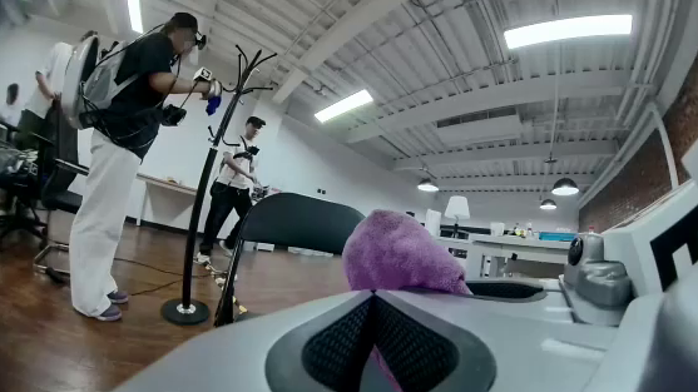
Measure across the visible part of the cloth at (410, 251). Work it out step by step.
Real span ≈ 7.9 cm
Edges: (344, 248), (450, 253)
Span in pixels = √((450 − 344)² + (253 − 248)²) = 106 px
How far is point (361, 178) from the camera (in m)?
4.601
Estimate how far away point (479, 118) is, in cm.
272.4
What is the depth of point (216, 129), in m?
2.440
